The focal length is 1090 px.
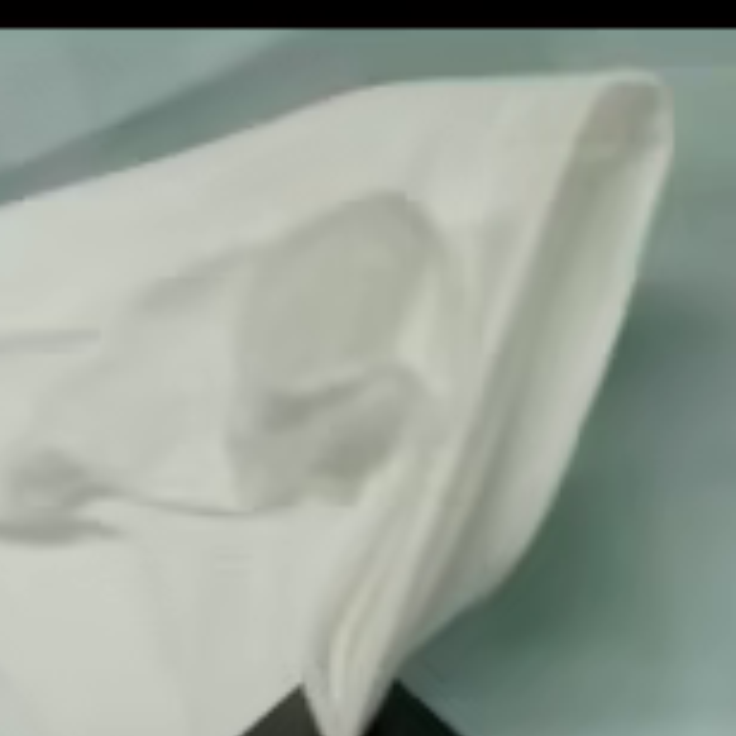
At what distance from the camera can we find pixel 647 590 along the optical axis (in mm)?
194

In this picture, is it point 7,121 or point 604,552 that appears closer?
point 604,552

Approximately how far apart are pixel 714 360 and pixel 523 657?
0.241ft

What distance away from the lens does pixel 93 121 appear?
0.830ft

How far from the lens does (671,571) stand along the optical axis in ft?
0.623

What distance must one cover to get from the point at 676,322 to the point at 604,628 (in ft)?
0.196

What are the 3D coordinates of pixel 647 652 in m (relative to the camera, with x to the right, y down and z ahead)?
(0.051, 0.052, 0.197)

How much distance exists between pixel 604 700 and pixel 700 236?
0.292 ft

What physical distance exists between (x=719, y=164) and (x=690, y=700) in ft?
0.305

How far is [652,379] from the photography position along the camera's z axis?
18.4 cm

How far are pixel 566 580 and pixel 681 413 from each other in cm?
4.1

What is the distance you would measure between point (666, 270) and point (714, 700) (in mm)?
76

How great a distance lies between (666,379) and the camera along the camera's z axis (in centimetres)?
18.2

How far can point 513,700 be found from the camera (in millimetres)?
218

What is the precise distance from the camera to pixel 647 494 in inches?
7.45

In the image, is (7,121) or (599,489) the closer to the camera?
(599,489)

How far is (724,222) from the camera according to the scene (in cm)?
17.1

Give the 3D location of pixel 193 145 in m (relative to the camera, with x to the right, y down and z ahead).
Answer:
(-0.036, -0.046, 0.234)

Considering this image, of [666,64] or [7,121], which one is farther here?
[7,121]

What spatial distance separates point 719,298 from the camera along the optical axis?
174 millimetres

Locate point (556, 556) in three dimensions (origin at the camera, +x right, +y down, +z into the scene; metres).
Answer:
(0.035, 0.035, 0.204)
